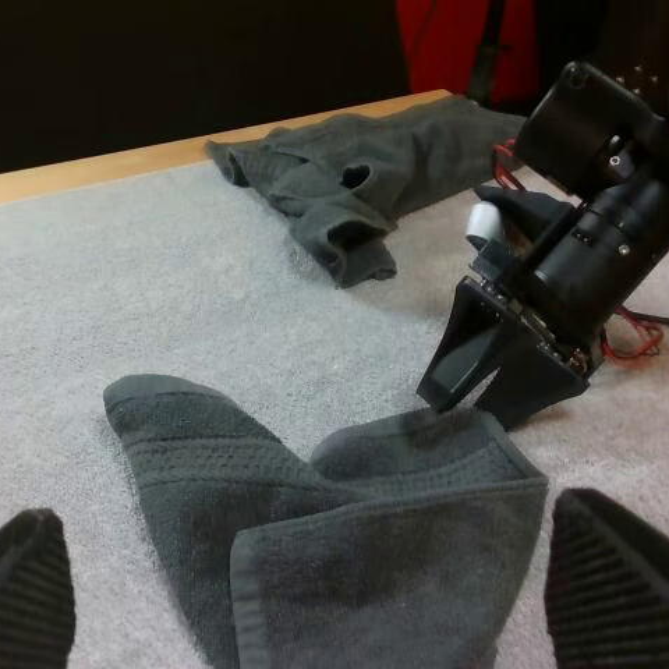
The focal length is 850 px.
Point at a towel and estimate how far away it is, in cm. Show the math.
Position in the image: (377, 554)
Edges: (144, 516), (528, 559)
Size in the image = √((528 − 144)² + (559 − 516)²) = 386 px
Actual size ≈ 20.5 cm
Distance = focal length × actual size ÷ size in the image = 850 × 20.5 ÷ 386 = 45.1 cm
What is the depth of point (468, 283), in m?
0.451
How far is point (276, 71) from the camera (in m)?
1.322
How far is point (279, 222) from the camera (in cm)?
72.9
